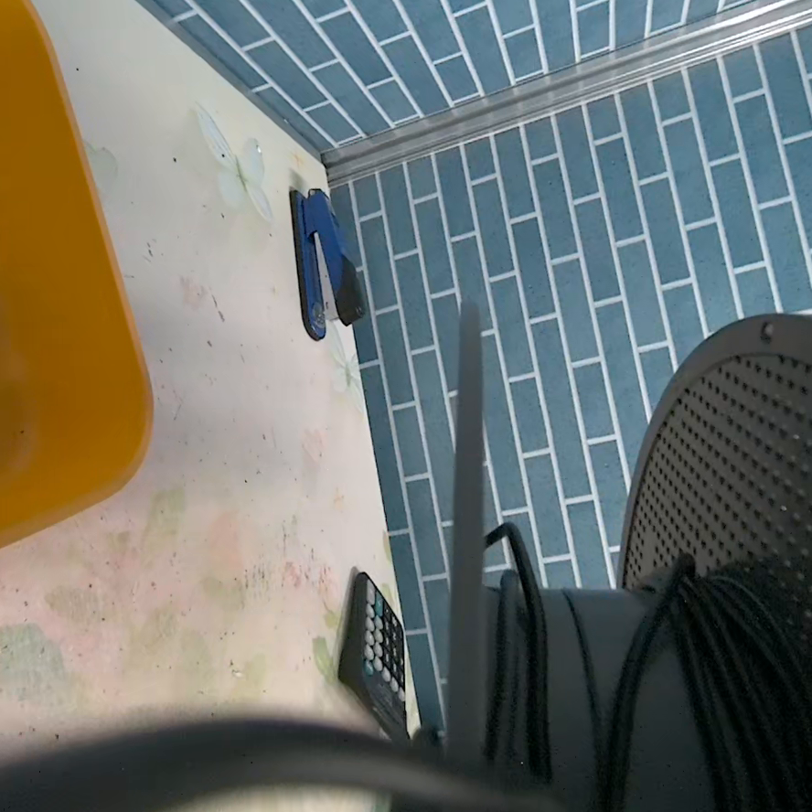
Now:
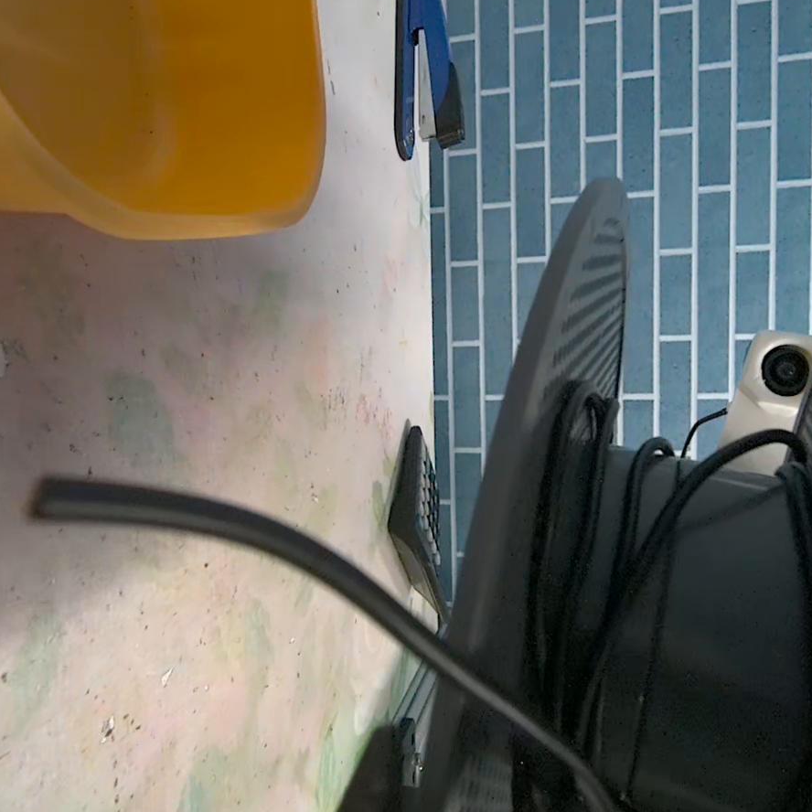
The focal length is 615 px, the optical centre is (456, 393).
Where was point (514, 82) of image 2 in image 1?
[420, 244]
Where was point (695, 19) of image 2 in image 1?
[562, 164]
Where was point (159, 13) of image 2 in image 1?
[20, 343]
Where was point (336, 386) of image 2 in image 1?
[251, 566]
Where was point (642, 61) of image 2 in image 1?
[524, 206]
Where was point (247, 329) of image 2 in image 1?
[138, 550]
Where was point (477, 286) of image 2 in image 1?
[418, 424]
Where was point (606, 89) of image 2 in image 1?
[499, 234]
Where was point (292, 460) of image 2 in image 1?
[202, 649]
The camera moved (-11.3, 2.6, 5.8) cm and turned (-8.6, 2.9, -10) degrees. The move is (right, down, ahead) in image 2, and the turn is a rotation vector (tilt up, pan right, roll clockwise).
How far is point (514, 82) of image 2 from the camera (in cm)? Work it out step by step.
Match in image 1: (420, 244)
Lens distortion: small, but non-square pixels can throw off triangulation
Depth by eye ≈ 73.2 cm
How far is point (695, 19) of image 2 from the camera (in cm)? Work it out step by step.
Match in image 1: (562, 164)
Lens distortion: small, but non-square pixels can throw off triangulation
Depth by eye ≈ 68.7 cm
